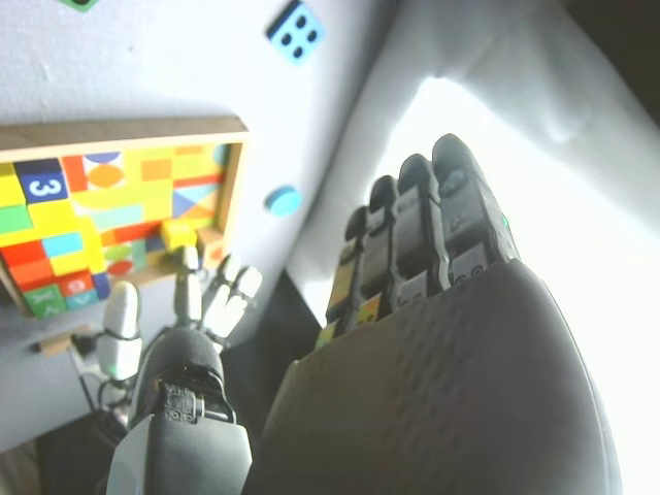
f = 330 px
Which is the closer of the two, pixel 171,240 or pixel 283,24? pixel 283,24
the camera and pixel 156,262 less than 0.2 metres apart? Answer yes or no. No.
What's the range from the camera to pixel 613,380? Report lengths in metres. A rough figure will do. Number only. 0.37
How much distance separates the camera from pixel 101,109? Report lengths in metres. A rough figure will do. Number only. 0.25
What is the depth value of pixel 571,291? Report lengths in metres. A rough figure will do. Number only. 0.38
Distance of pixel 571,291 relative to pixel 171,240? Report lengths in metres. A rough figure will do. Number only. 0.45
